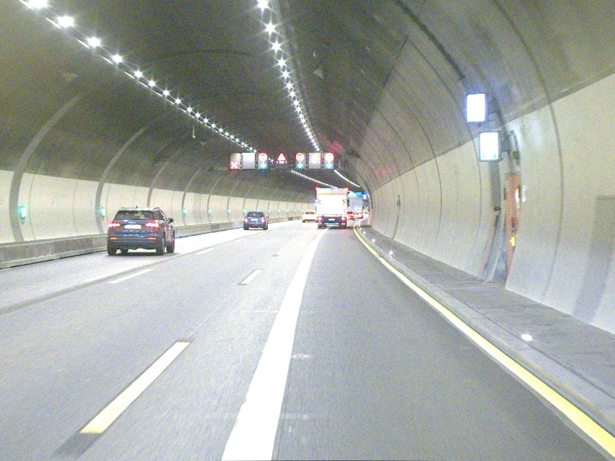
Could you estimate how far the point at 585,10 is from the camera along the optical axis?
622 inches

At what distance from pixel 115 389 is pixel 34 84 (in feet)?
127

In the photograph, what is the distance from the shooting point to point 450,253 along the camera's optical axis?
37412mm

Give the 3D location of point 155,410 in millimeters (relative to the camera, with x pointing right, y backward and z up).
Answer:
(-1108, -9617, -1301)

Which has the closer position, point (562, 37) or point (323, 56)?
point (562, 37)

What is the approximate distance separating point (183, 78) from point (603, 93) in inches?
1906

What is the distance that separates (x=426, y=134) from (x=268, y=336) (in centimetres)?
2748

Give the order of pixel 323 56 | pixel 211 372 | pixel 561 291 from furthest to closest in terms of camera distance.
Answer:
pixel 323 56 → pixel 561 291 → pixel 211 372

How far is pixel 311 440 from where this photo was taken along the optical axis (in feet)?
28.3

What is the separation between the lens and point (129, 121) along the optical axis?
224 feet

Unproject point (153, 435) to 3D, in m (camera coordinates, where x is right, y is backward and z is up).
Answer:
(-1.00, -8.62, -1.33)

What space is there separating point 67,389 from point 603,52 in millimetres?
8395

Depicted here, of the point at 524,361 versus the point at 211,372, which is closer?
the point at 211,372

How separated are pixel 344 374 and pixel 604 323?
15.3 ft

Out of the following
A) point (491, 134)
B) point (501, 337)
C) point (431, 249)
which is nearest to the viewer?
point (501, 337)

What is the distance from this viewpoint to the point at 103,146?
6814 cm

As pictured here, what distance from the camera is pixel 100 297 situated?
2083 cm

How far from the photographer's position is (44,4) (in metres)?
38.4

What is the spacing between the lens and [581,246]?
1853 centimetres

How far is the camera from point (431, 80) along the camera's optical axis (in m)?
32.8

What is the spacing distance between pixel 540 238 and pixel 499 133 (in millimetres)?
4547

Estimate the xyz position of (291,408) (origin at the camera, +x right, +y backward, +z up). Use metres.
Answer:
(-0.12, -9.93, -1.34)

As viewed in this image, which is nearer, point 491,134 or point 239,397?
point 239,397
